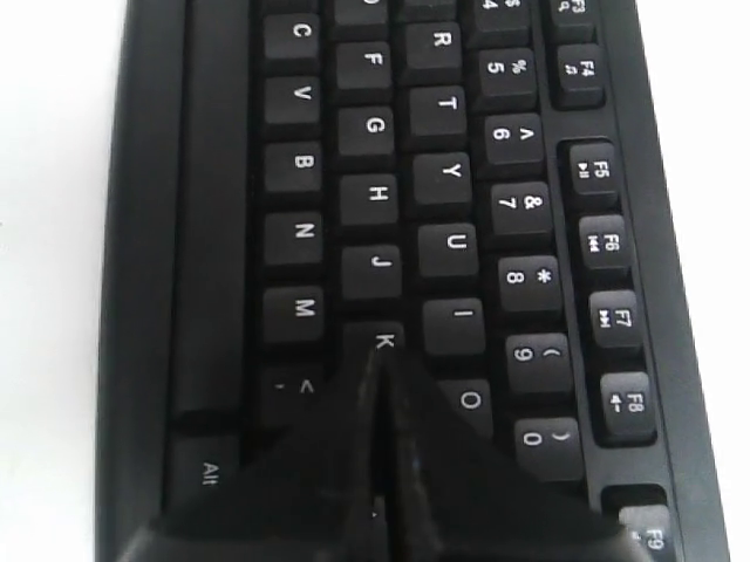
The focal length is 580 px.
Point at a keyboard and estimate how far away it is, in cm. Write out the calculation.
Position in the image: (425, 176)
Edge pixels: (104, 281), (681, 281)
Span in the image = 681 - 104 = 577 px
True span ~ 14.4 cm
Distance = focal length * true span / span in the image = 580 * 14.4 / 577 = 14.5 cm
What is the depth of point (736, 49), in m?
0.176
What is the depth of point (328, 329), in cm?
13.8
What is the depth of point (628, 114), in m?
0.153
